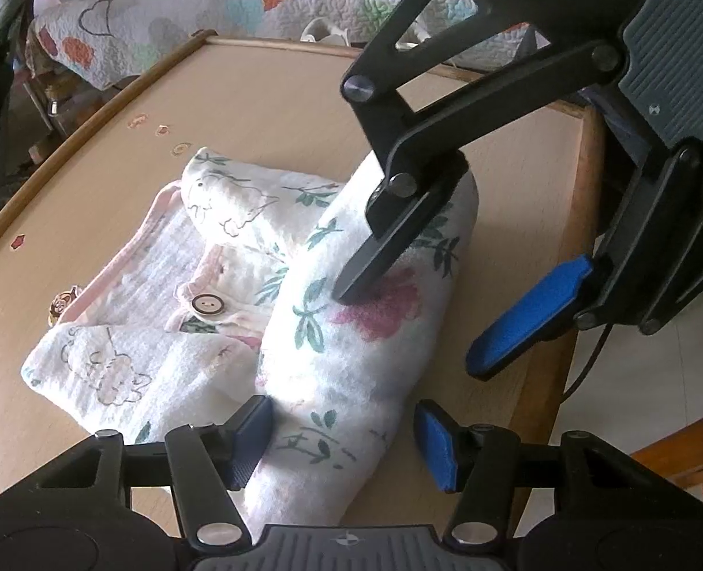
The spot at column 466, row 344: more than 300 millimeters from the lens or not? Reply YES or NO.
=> NO
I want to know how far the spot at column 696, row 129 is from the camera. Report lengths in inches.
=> 3.3 inches
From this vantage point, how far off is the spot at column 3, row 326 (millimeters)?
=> 203 millimeters
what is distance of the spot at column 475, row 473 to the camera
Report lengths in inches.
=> 3.2 inches
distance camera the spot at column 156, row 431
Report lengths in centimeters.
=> 14.5 centimeters
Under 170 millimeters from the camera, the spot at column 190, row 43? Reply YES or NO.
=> NO
